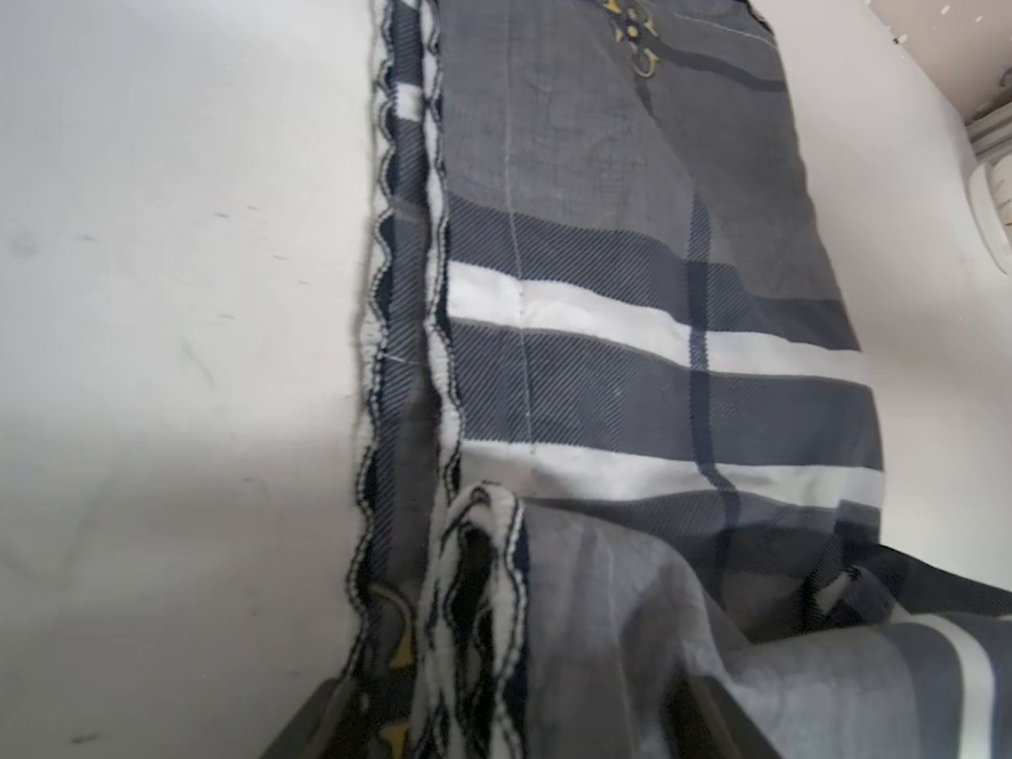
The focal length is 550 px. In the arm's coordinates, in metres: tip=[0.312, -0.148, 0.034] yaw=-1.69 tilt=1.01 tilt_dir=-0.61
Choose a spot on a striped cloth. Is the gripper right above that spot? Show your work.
Striped cloth: at (620, 490)
Spot straight below the gripper: (523, 698)
Offset right in the picture ≈ 0.039 m
Offset up in the picture ≈ 0.040 m
Picture right, in the arm's axes = (cos(yaw), sin(yaw)) = (cos(-1.69), sin(-1.69)) = (-0.119, -0.993)
Picture up, in the arm's axes = (-sin(yaw), cos(yaw)) = (0.993, -0.119)
Move = offset right × picture right + offset up × picture up = 0.039 × (-0.119, -0.993) + 0.040 × (0.993, -0.119) = (0.035, -0.043) m
New position = tip + move = (0.312, -0.148) + (0.035, -0.043) = (0.347, -0.191) m
Distance to move = √(0.035² + (-0.043)²) = 0.055 m
Lined up (within 0.02 m)? 0.055 ≥ 0.02, so no
